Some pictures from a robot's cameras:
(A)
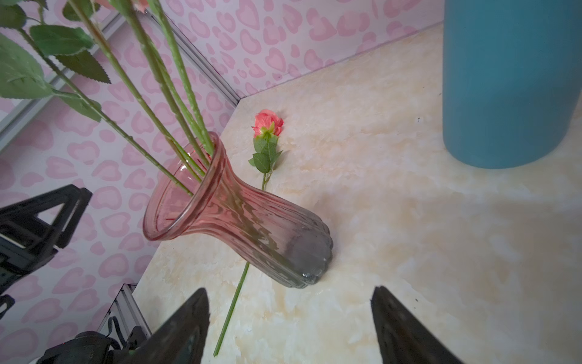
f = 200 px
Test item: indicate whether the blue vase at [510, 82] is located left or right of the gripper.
right
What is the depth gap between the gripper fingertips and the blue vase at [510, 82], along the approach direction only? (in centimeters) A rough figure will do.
11
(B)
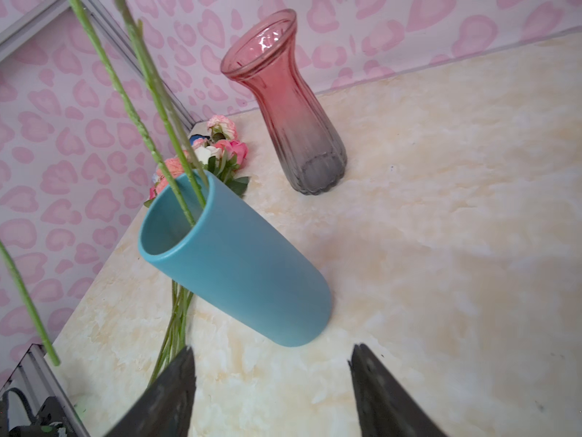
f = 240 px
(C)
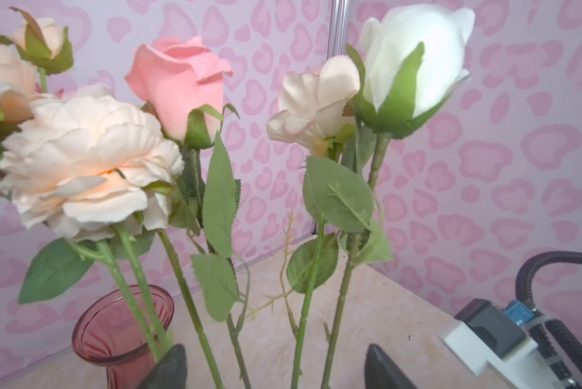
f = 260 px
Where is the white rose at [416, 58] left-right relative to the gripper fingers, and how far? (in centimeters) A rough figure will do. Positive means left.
-7
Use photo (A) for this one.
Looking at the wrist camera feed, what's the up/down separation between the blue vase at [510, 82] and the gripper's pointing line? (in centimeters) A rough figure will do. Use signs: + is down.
-8
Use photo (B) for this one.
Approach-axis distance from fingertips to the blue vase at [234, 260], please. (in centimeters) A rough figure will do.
8
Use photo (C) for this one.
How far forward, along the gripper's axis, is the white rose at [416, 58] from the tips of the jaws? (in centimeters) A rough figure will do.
7
